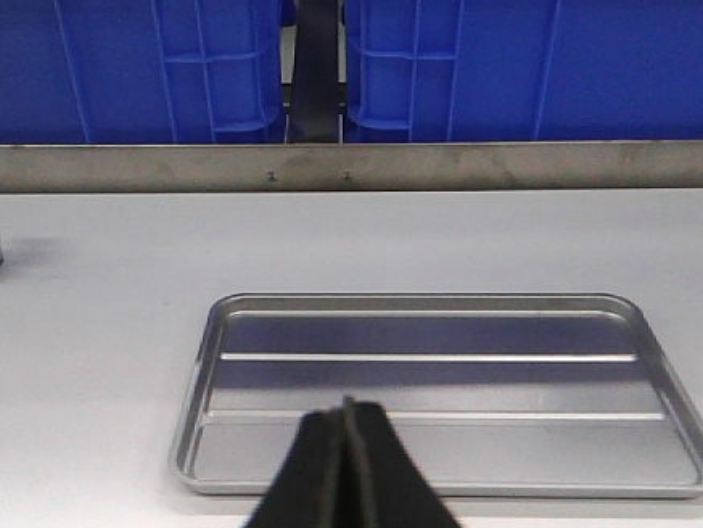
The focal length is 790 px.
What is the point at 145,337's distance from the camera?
0.437 meters

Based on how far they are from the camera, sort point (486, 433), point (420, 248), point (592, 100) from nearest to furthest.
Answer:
1. point (486, 433)
2. point (420, 248)
3. point (592, 100)

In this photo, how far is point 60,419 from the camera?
1.249 ft

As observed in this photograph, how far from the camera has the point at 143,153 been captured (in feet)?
1.921

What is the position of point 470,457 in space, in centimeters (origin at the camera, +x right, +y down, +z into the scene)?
(5.3, 8.6, 35.7)

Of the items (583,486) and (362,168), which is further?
(362,168)

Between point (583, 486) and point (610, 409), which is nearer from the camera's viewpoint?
point (583, 486)

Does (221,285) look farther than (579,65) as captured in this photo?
No

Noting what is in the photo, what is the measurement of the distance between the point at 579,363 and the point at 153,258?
0.269 meters

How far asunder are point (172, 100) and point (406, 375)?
0.286m

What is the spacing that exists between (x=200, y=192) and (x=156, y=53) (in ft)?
0.359

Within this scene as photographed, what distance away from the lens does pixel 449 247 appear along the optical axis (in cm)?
52.2

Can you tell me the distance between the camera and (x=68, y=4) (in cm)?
52.1

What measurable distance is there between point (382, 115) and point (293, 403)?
0.268m

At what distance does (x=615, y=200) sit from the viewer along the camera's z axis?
579mm

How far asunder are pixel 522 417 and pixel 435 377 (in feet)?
0.158

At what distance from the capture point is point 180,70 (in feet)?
1.814

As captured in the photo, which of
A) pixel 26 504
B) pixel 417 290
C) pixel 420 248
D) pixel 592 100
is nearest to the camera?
pixel 26 504

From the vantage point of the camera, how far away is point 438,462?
35.4 cm

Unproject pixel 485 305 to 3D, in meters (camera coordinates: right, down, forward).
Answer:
(0.076, 0.023, 0.455)

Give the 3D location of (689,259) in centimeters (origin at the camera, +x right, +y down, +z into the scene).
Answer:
(21.2, -0.3, 50.7)

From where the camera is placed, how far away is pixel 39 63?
0.548 m

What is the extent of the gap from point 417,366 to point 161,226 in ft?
0.751
